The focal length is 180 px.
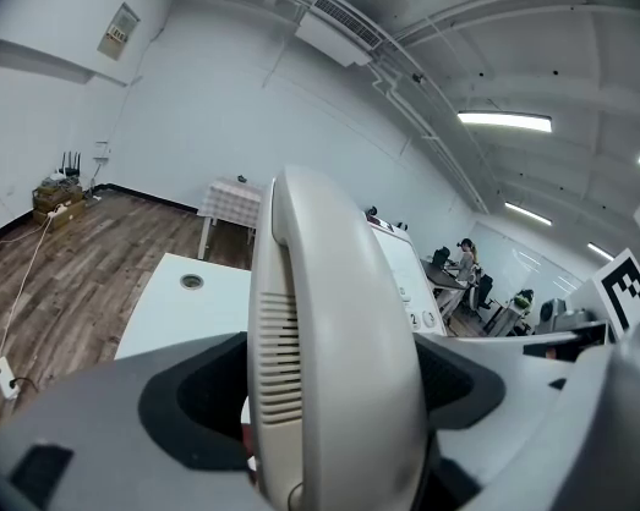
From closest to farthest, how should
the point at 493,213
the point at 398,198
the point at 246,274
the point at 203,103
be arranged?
the point at 246,274 → the point at 203,103 → the point at 398,198 → the point at 493,213

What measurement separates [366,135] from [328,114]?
741 mm

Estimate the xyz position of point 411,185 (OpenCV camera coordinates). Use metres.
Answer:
(1.916, -1.475, 3.449)

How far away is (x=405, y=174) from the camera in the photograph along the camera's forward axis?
328.0 centimetres

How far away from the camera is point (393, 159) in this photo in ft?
10.00

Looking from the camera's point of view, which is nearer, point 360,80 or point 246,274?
point 246,274

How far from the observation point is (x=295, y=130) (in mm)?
2347

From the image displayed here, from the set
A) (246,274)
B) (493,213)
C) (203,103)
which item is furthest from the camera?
(493,213)

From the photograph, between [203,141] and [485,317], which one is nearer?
[203,141]

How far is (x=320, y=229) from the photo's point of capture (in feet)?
0.29

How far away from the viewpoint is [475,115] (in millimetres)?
1439

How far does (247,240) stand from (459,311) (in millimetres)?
4720

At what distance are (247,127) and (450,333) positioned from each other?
4.40 m

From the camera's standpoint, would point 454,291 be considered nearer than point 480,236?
Yes

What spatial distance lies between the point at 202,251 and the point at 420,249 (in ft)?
15.30

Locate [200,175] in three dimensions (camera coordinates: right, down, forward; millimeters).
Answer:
(-1676, -1092, 2205)

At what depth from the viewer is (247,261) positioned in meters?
2.02

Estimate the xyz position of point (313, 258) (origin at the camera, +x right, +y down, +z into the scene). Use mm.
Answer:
(-3, 1, 84)

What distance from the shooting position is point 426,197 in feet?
12.24

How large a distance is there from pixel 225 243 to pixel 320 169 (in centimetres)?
177.7

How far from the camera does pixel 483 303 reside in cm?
378.9

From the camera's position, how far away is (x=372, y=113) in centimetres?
253.5

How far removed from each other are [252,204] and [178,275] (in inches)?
49.05
